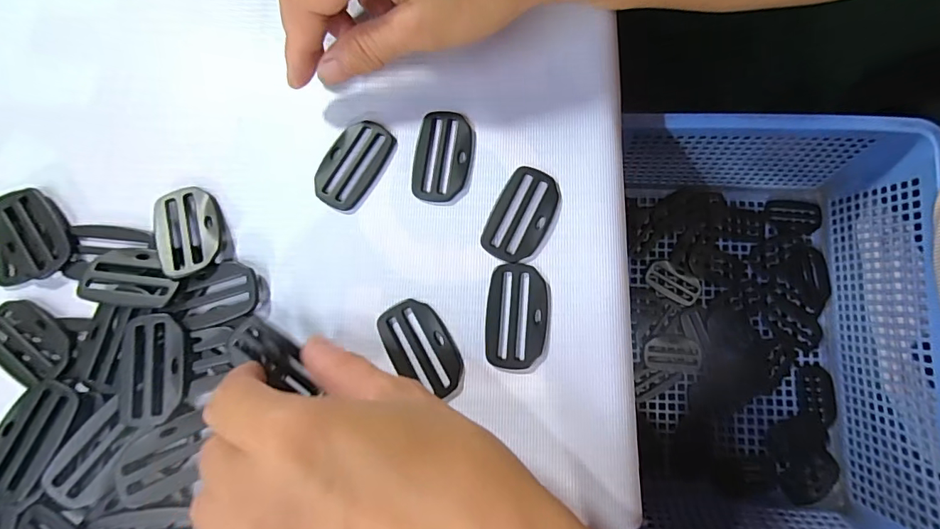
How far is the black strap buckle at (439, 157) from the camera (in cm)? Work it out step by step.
Opposite edges: (451, 112), (436, 203)
True size ≈ 4.6 cm
Apparent size = √((451 - 436)² + (203 - 112)²) = 92 px
Focal length ≈ 470 px
Depth = focal length × true size / apparent size = 470 × 4.6 / 92 = 23.5 cm
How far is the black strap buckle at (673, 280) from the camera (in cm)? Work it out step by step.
Opposite edges: (648, 267), (699, 298)
True size ≈ 5.0 cm
Apparent size = √((699 - 648)² + (298 - 267)²) = 60 px
Depth = focal length × true size / apparent size = 470 × 5.0 / 60 = 39.2 cm
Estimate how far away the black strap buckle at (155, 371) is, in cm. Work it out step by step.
Opposite edges: (154, 313), (149, 428)
True size ≈ 5.1 cm
Apparent size = √((154 - 149)² + (428 - 313)²) = 115 px
Depth = focal length × true size / apparent size = 470 × 5.1 / 115 = 20.8 cm
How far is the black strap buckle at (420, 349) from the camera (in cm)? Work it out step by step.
Opposite edges: (396, 303), (448, 398)
True size ≈ 4.9 cm
Apparent size = √((448 - 396)² + (398 - 303)²) = 108 px
Depth = focal length × true size / apparent size = 470 × 4.9 / 108 = 21.3 cm
